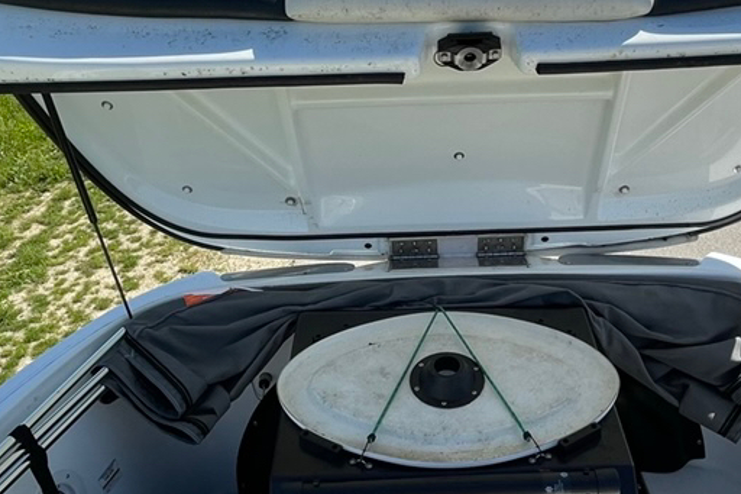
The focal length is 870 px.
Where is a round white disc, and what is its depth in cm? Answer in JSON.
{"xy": [455, 433], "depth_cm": 142.5}
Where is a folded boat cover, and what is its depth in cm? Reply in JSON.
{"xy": [624, 317], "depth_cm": 168.5}
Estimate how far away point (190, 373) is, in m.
1.631
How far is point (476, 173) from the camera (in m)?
1.676
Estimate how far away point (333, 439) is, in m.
1.392
